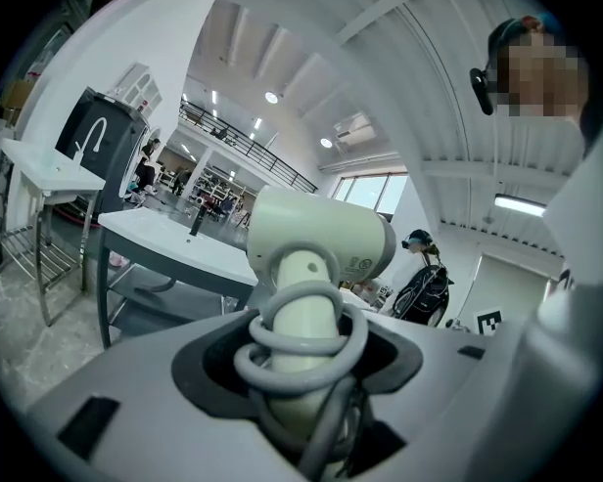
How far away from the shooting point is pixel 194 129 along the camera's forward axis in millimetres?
4123

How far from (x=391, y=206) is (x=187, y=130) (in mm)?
7972

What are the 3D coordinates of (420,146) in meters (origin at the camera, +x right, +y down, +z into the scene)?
(1.564, -1.237, 1.424)

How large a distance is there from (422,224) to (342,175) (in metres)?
4.37

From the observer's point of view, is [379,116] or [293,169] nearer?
[379,116]

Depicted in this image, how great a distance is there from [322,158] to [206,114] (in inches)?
241.15

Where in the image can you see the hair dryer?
(320,240)

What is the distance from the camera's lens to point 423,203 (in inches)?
84.33

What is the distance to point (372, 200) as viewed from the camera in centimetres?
490.1

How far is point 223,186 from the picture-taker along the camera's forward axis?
5452 mm

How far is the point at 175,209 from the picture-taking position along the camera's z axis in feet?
8.86

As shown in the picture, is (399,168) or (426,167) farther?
(399,168)

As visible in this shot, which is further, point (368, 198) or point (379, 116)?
point (368, 198)

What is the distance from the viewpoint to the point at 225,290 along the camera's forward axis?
0.57m

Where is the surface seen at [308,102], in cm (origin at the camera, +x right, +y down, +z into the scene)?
(31.6, -560.1, 461.2)

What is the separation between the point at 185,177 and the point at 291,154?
4884mm

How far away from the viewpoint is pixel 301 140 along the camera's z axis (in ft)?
21.51

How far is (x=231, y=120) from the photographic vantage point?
590.7 cm
